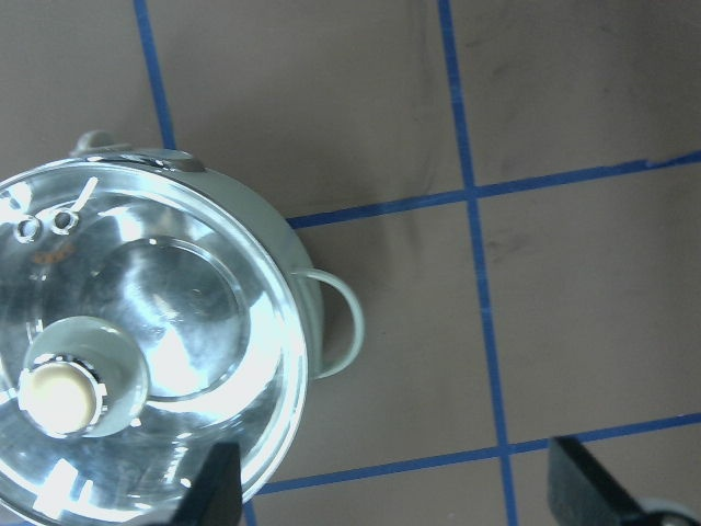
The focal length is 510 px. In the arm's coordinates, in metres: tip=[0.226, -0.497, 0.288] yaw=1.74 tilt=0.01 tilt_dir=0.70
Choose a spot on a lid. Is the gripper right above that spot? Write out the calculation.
Lid: at (151, 336)
Going straight down, the gripper lands at: (366, 296)
Error right in the picture ≈ -0.170 m
Error up in the picture ≈ -0.023 m
Picture right, in the arm's axes = (cos(yaw), sin(yaw)) = (cos(1.74), sin(1.74)) = (-0.168, 0.986)
Picture up, in the arm's axes = (-sin(yaw), cos(yaw)) = (-0.986, -0.168)
Move = error right * picture right + error up * picture up = -0.170 * (-0.168, 0.986) + (-0.023) * (-0.986, -0.168) = (0.051, -0.164) m
Target = tip + move = (0.226, -0.497) + (0.051, -0.164) = (0.277, -0.661) m
Distance to move = sqrt(0.051^2 + (-0.164)^2) = 0.172 m
Lined up (within 0.02 m)? 0.172 >= 0.02, so no
